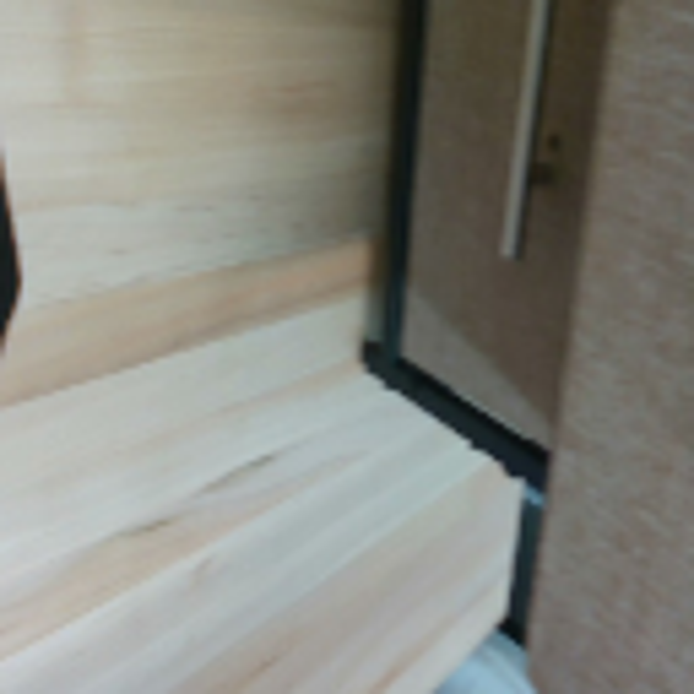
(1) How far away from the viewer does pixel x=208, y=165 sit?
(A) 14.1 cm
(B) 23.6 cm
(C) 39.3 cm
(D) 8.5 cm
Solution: (C)
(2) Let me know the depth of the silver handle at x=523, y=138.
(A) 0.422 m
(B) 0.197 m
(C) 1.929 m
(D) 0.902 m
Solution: (A)
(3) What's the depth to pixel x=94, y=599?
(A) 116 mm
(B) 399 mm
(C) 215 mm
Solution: (B)
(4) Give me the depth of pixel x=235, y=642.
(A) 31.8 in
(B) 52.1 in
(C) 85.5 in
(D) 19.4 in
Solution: (D)
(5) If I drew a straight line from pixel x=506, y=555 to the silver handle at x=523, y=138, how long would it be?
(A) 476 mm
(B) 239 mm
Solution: (A)
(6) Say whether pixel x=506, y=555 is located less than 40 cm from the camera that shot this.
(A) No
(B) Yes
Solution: (A)
